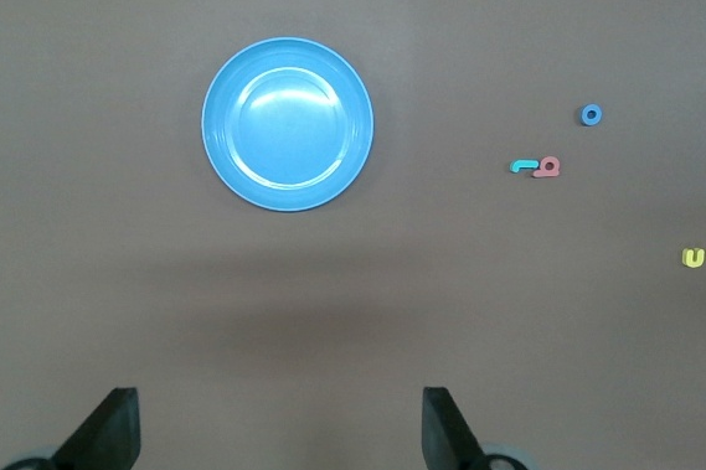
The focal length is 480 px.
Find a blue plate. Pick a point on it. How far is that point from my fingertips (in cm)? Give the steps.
Where the fingertips would meet: pixel (282, 397), depth ≈ 16.4 cm
Blue plate: pixel (288, 108), depth ≈ 57.0 cm
Forward = object depth - fingertip depth = 57.0 - 16.4 = 40.6 cm
Right of the fingertips ≈ -1.8 cm
Down from the fingertips ≈ -19.0 cm
Straight-line distance = √(forward² + right² + down²) = √(40.6² + (-1.8)² + (-19.0)²) = 44.9 cm
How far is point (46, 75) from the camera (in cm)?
55.7
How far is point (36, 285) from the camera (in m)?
0.595
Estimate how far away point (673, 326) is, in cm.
63.8
